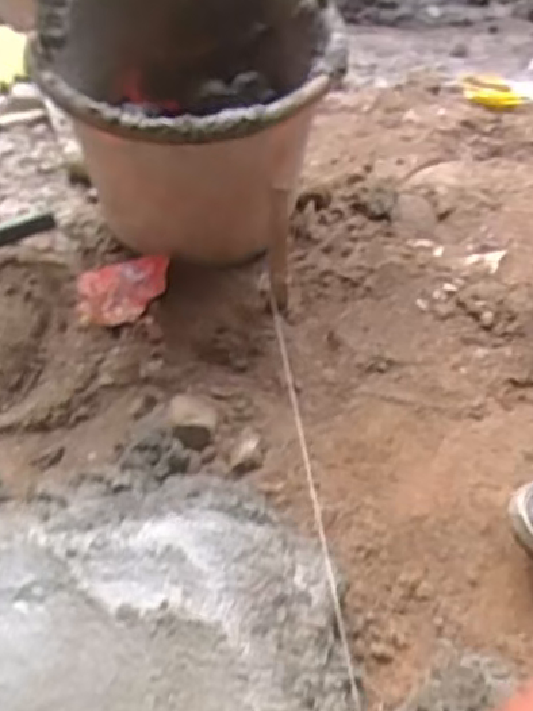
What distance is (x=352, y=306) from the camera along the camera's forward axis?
740 mm

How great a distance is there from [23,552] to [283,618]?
166mm

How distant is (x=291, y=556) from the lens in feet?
1.75

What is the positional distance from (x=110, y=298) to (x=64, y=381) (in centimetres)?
9.8

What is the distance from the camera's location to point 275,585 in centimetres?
51.8

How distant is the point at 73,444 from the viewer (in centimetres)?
64.5

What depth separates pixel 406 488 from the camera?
61.0 centimetres

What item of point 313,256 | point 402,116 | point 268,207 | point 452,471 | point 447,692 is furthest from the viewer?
point 402,116

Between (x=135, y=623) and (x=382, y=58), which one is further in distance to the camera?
(x=382, y=58)

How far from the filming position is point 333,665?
0.49 meters

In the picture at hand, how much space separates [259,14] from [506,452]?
1.530ft

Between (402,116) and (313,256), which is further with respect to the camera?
(402,116)

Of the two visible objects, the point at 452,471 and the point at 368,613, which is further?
the point at 452,471

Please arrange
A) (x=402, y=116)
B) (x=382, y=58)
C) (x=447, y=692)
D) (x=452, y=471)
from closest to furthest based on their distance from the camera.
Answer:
(x=447, y=692) → (x=452, y=471) → (x=402, y=116) → (x=382, y=58)

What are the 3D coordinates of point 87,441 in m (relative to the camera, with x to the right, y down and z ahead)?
(-0.137, 0.065, 0.646)

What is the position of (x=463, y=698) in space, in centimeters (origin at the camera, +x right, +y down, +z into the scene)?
(11.1, 19.2, 48.0)

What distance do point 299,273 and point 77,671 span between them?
419 mm

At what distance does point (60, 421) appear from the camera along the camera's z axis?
65.9 centimetres

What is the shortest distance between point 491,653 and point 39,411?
36.9 centimetres

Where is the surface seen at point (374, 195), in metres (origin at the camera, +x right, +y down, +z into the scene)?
(0.108, -0.160, 0.822)

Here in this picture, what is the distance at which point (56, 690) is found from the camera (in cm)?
47.1

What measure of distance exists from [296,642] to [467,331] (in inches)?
12.92

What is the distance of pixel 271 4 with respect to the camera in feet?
2.52
